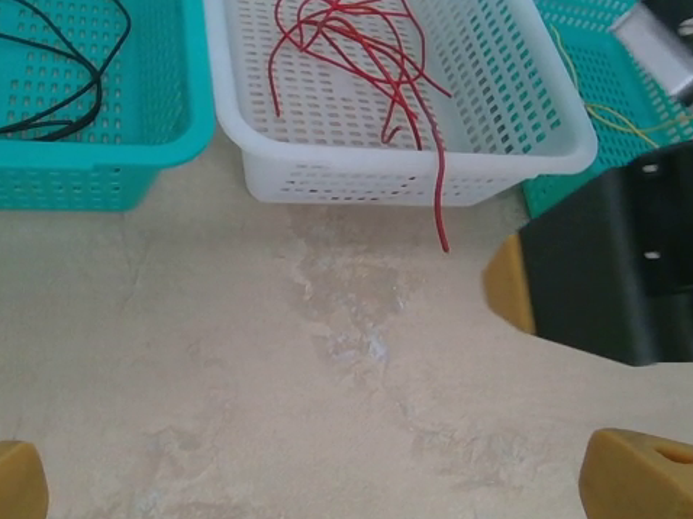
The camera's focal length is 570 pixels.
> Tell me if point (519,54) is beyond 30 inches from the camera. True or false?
False.
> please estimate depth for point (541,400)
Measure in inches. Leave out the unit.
16.5
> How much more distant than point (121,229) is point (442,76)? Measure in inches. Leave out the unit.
6.5
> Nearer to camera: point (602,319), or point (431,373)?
point (602,319)
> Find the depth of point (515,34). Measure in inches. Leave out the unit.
18.3
